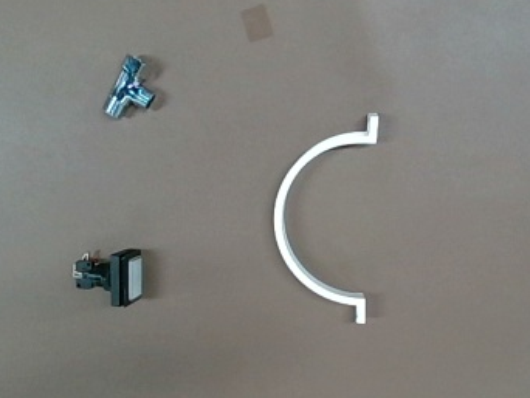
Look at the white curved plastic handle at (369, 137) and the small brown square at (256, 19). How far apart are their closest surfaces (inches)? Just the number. 4.2
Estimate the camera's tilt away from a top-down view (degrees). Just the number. 8
